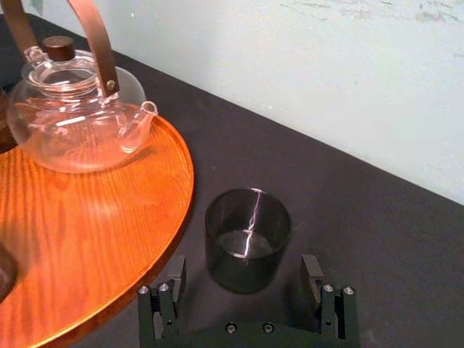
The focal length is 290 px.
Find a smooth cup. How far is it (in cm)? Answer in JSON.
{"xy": [247, 221], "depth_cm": 26.0}
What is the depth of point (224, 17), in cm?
38.3
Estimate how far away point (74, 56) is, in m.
0.274
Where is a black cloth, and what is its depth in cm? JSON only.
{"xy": [386, 237], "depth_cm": 27.8}
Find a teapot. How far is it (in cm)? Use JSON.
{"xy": [81, 114], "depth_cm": 26.9}
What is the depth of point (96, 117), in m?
0.274
